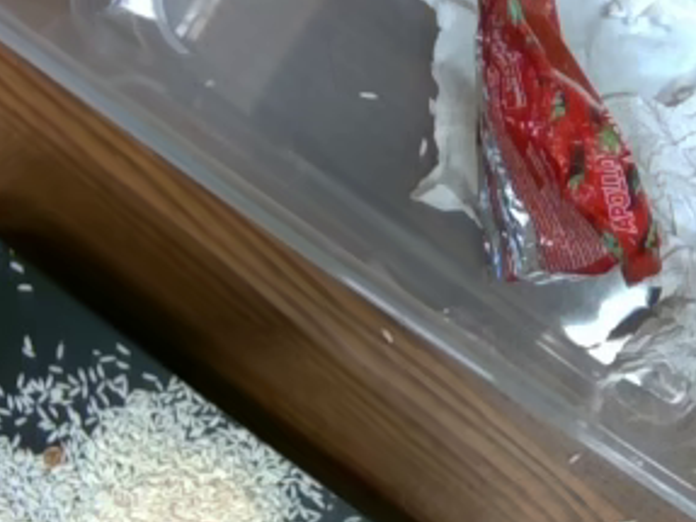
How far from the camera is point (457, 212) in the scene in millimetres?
325

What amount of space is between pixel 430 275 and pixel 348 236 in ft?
0.125

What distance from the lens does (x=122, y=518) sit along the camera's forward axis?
36.6 centimetres

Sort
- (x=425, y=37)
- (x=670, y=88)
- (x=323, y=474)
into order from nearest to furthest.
(x=670, y=88) < (x=425, y=37) < (x=323, y=474)

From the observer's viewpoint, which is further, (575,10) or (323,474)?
(323,474)

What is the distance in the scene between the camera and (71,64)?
26.3 centimetres

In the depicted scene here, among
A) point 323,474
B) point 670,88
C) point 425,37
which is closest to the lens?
point 670,88

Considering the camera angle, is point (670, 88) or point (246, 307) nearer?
point (670, 88)

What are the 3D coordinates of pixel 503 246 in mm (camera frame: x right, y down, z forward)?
(59, -6, 296)

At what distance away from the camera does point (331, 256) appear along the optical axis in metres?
0.256

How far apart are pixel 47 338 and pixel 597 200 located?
0.242m

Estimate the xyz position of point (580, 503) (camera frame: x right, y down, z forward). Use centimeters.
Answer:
(10.1, 10.6, 32.8)

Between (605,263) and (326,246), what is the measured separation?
0.321ft

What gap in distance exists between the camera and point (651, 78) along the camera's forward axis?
0.959 feet

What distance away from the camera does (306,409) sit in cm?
35.1

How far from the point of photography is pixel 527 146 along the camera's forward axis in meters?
0.266

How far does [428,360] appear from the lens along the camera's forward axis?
33.8 cm

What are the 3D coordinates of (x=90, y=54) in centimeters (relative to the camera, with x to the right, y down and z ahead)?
(-10.2, -8.3, 34.6)

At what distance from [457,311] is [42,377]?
18.3 cm

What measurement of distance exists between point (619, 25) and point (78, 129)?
230 millimetres

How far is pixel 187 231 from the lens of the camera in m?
0.357

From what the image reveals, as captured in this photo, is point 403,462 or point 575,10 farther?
point 403,462

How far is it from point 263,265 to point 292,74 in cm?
8.1
